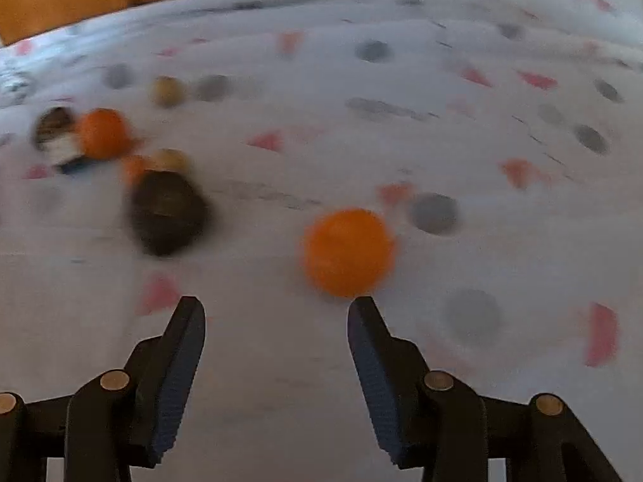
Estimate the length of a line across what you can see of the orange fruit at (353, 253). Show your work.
Physical size ~ 4.1 cm
Edge pixels: (303, 253), (396, 253)
Apparent size = 396 - 303 = 93 px
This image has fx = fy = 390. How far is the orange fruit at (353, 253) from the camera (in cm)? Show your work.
Distance = focal length * physical size / apparent size = 390 * 4.1 / 93 = 17.2 cm
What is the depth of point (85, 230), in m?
0.223
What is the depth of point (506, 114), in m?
0.251
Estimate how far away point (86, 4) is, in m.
0.425
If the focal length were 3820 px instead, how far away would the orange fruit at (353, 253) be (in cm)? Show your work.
Distance = focal length * physical size / apparent size = 3820 * 4.1 / 93 = 168.4 cm
